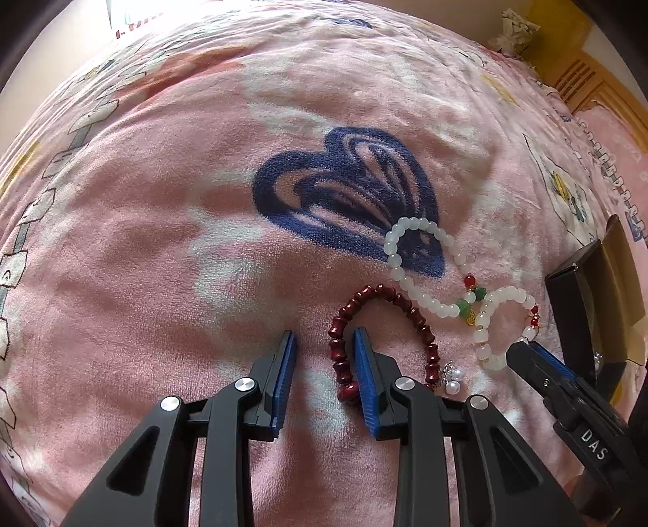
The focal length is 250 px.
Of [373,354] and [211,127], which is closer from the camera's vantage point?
[373,354]

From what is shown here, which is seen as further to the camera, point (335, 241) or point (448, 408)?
point (335, 241)

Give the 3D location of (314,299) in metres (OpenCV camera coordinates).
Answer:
(-0.004, 0.010, 0.120)

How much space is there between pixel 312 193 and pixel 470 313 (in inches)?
4.73

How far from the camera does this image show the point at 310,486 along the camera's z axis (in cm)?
8.8

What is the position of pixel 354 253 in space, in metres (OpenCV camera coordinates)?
(0.017, -0.014, 0.131)

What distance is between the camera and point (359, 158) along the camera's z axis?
0.490 ft

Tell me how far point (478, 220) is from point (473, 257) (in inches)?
1.31

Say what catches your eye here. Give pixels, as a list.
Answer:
- dark red bead bracelet (417, 315)
- wooden headboard (583, 80)

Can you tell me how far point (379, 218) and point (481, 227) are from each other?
86 mm

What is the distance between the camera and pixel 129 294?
0.104 metres

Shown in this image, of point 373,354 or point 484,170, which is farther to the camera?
point 484,170

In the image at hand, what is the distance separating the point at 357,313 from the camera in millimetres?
122

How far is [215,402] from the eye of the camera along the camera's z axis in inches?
2.64

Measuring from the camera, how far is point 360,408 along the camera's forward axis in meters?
0.106

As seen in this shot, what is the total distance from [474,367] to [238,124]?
0.730 ft

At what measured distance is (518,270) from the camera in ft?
0.492

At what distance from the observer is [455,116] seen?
19.2cm
